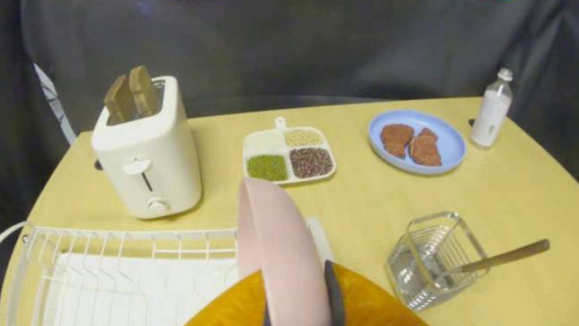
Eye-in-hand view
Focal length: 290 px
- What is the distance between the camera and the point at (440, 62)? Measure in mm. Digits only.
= 801
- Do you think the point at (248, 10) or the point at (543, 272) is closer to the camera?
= point at (543, 272)
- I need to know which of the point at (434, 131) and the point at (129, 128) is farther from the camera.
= point at (434, 131)
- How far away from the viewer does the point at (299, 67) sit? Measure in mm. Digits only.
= 799
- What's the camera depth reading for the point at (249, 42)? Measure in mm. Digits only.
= 731
